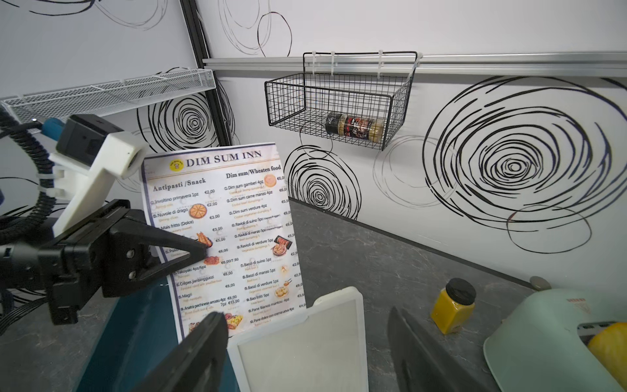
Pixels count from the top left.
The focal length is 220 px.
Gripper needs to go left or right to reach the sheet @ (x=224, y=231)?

Left

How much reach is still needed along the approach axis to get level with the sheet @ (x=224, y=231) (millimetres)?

132 millimetres

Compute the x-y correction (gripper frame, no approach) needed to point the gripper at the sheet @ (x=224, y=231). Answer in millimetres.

Left 91 millimetres, down 51 millimetres

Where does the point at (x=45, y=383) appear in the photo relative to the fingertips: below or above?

Below

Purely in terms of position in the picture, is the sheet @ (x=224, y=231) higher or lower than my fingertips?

Higher

